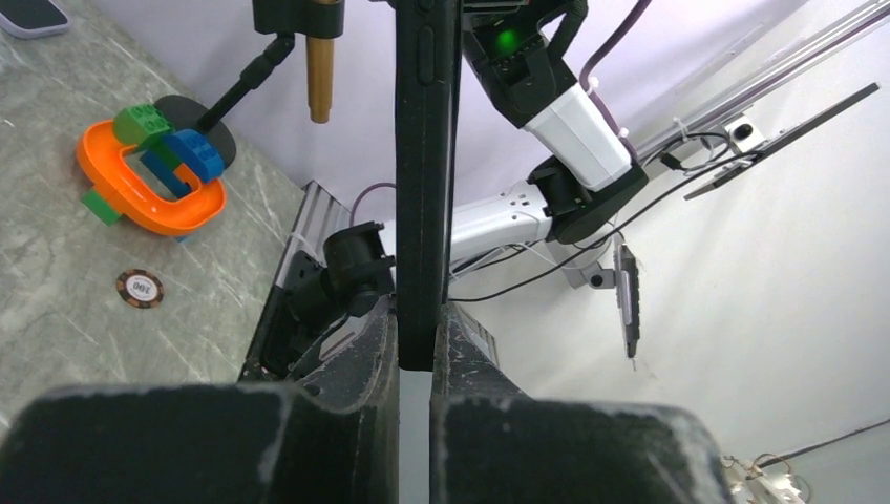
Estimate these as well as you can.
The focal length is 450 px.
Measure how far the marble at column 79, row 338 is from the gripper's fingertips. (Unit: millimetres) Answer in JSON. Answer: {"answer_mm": 341}
